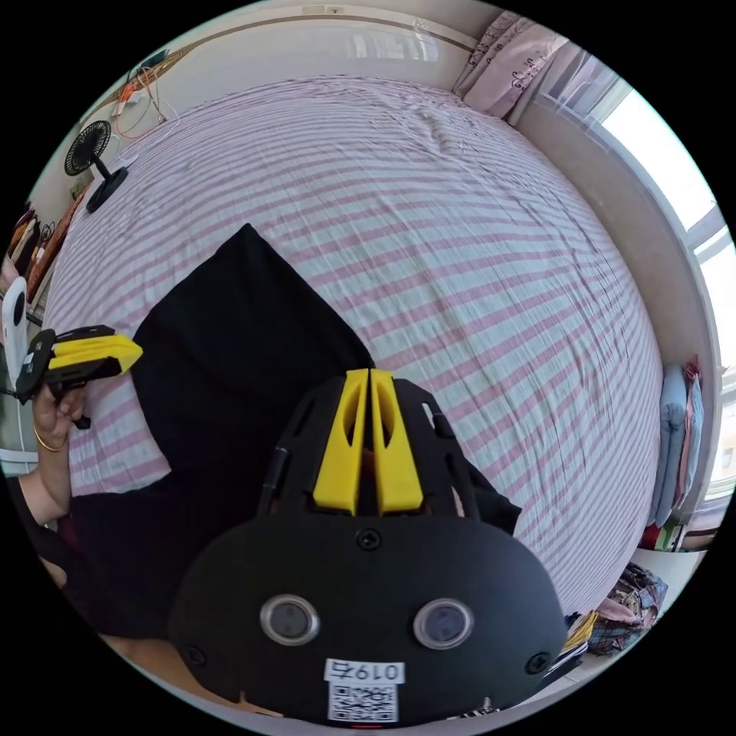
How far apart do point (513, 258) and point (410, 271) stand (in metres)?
0.164

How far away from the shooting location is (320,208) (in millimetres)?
199

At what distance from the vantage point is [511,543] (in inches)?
1.58

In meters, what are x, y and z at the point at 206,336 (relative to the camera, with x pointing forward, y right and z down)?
(0.156, -0.146, -0.033)

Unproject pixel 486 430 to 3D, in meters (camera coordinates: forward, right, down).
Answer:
(0.183, 0.109, 0.053)

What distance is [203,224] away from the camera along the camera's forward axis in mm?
173

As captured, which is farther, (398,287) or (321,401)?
(398,287)

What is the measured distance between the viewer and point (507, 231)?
0.791 feet

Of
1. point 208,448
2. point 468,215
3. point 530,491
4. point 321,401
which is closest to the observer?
point 321,401

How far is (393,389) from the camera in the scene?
0.102 meters

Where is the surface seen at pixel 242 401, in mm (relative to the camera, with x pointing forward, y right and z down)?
(154, -104, 22)

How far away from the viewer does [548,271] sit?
0.796ft

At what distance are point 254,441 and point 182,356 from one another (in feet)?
0.343

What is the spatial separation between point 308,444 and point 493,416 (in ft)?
0.592

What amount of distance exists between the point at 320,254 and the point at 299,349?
9.9 centimetres

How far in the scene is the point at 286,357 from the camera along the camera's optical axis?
167mm

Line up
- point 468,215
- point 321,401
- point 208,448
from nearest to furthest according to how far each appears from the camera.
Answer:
point 321,401
point 208,448
point 468,215

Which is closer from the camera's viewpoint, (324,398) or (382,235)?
(324,398)

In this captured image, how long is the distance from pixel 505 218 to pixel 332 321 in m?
0.325

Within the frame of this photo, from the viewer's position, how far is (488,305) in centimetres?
21.0

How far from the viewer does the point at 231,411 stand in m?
0.151

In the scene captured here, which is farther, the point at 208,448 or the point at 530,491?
the point at 530,491

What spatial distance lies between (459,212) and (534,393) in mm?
249
